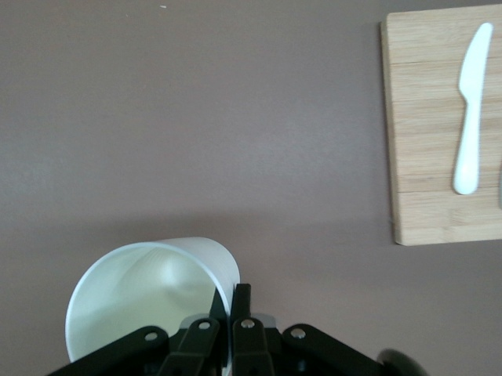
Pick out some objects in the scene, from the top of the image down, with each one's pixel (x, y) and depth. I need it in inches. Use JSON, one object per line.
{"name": "wooden cutting board", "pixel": [423, 51], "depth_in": 12.0}
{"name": "white plastic knife", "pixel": [471, 79], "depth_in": 11.9}

